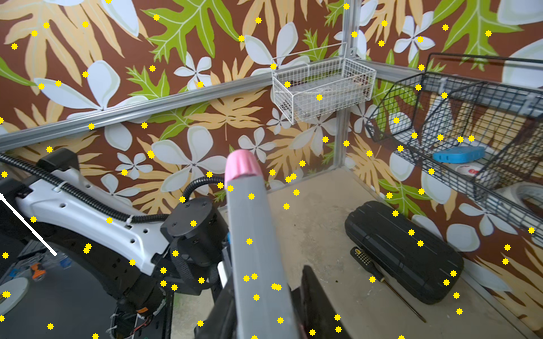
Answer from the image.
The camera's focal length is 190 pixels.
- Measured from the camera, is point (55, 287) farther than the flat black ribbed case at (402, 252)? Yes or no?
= Yes
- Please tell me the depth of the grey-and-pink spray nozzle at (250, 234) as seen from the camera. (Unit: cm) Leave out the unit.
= 6.6
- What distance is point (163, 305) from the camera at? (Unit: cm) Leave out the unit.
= 50.1
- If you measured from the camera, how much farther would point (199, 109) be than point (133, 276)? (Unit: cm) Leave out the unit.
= 17.6
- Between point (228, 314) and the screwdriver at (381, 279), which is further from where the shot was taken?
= screwdriver at (381, 279)
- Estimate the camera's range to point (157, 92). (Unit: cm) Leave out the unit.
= 52.9
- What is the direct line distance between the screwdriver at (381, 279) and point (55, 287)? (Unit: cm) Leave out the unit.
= 96.5
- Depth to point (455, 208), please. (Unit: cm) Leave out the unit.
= 47.6
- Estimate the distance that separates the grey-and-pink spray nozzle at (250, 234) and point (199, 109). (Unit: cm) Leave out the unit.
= 59.8
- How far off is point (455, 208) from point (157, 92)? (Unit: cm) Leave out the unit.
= 83.3
